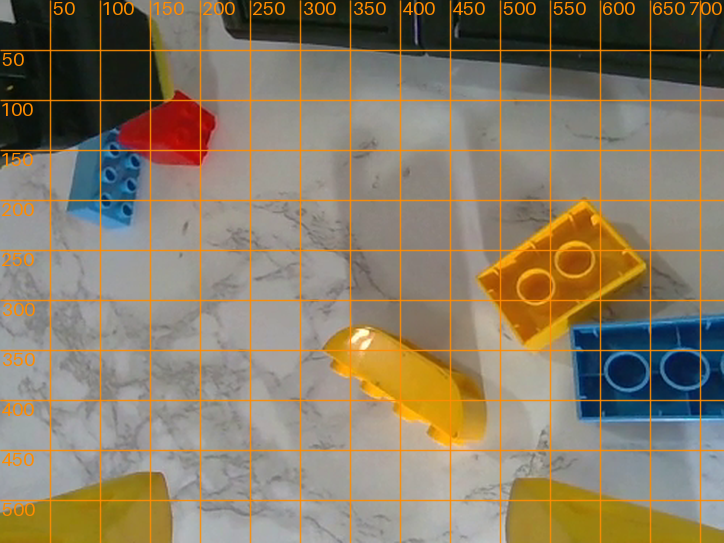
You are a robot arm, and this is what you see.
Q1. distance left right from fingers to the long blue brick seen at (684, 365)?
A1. Right 10.7cm

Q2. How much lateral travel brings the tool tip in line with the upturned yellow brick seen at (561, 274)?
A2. Right 7.7cm

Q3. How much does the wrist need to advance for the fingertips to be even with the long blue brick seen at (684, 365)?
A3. 8.1cm

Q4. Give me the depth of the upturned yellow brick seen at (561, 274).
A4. 19.9cm

